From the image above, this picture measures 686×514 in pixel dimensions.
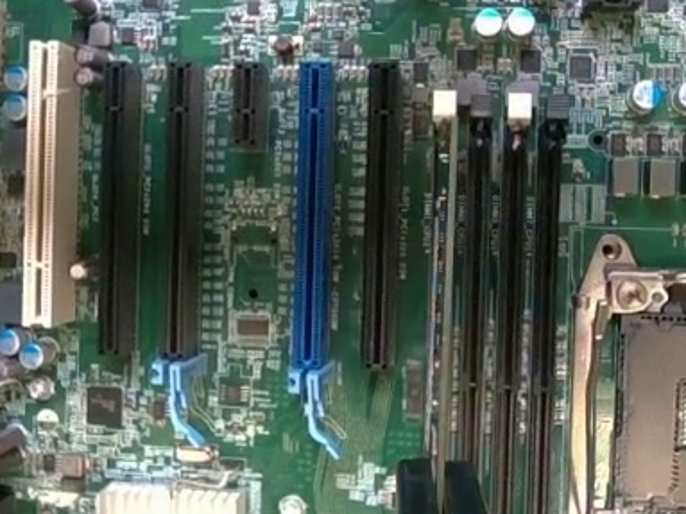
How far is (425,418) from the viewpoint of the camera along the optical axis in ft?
0.707

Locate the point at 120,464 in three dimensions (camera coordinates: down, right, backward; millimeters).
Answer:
(66, -70, -232)

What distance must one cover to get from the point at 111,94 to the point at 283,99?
0.168ft

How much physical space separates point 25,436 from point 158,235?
0.079m

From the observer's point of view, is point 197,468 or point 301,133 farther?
point 197,468

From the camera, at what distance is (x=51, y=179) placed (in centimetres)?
21.3

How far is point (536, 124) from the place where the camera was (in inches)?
7.95

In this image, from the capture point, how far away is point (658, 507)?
0.204 m

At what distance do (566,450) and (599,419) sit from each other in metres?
0.013

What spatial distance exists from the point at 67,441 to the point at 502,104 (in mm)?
173

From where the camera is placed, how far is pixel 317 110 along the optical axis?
0.205m

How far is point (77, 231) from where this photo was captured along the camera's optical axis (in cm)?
22.6

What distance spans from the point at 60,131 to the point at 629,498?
20.1 centimetres

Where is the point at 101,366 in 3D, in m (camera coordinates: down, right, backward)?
(0.034, -0.077, -0.230)

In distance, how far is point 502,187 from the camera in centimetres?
20.5

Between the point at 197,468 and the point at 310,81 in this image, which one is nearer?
the point at 310,81

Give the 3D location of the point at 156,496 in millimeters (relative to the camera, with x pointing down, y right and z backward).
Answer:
(72, -56, -220)

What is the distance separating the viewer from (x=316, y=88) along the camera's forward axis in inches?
8.17

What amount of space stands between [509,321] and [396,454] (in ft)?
0.175

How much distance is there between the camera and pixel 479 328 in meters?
0.209

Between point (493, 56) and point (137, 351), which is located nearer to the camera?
point (493, 56)
